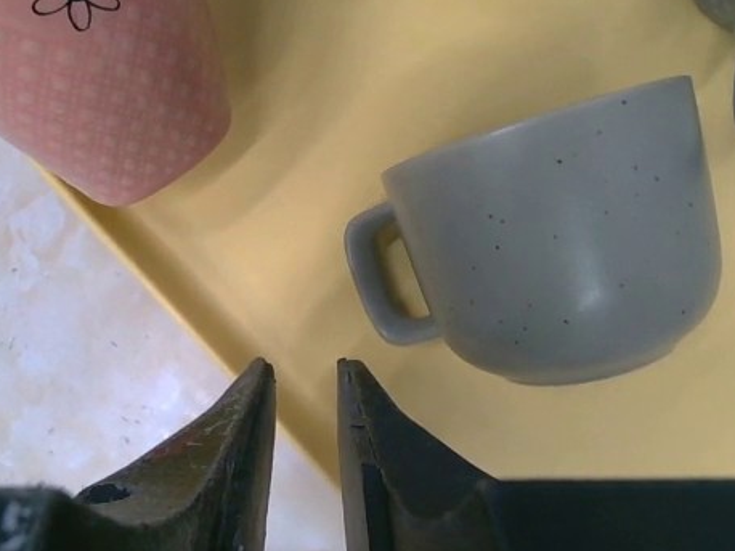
As a shutter curtain closes across the frame starting from the right, which is hidden last, the grey cup @ (559,232) or the pink cup @ (50,7)?
the pink cup
Turn this photo 90° to the right: does the grey cup @ (559,232) end up below or above the pink cup @ (50,7)?
below
